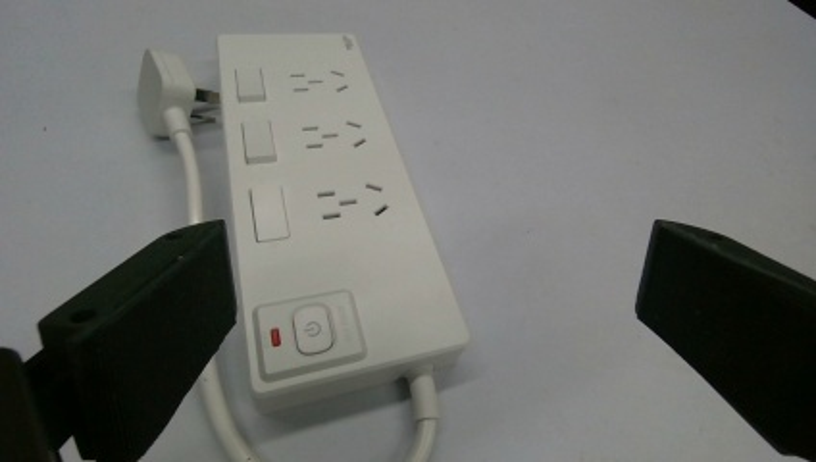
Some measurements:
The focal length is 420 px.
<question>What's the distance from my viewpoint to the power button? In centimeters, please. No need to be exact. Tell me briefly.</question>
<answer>The camera is 16 cm from the power button.</answer>
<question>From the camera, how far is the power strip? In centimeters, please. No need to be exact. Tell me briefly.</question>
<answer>About 16 cm.</answer>
